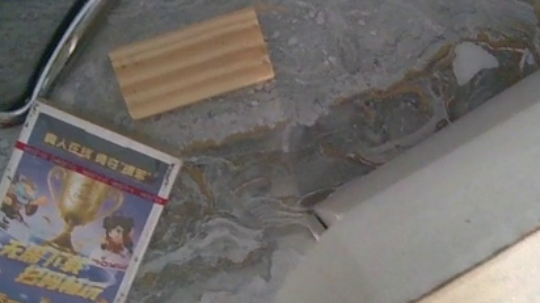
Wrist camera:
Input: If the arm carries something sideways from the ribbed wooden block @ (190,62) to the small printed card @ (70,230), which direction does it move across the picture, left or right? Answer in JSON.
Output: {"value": "left"}
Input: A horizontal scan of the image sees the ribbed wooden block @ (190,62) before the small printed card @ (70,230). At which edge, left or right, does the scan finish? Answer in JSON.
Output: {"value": "left"}
